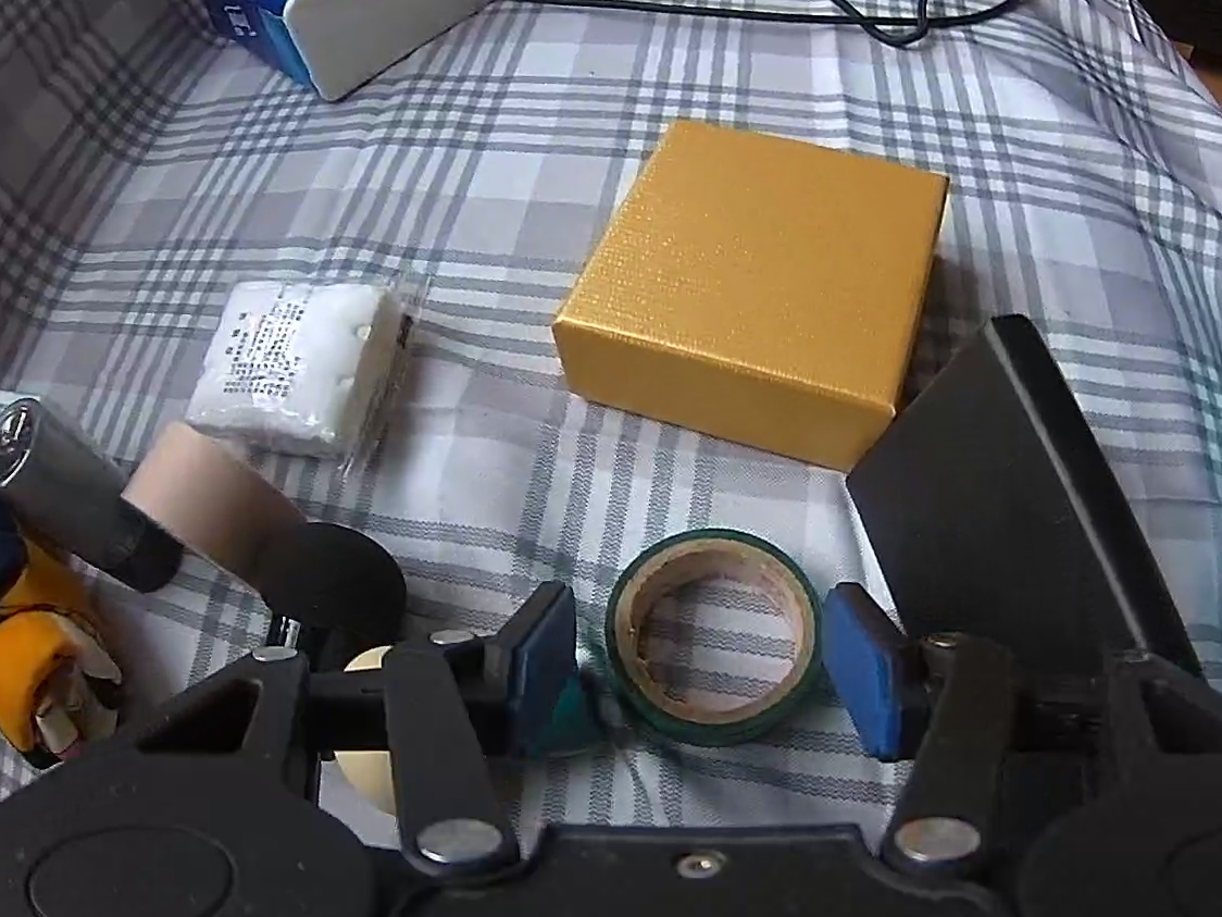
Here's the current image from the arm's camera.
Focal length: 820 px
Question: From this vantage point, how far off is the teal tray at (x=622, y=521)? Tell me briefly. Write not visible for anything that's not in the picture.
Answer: not visible

Question: Give a pixel on the gold box, and its distance along the optical axis in centimeters. Write not visible for anything that's not in the picture.
Answer: (x=756, y=286), 20.1 cm

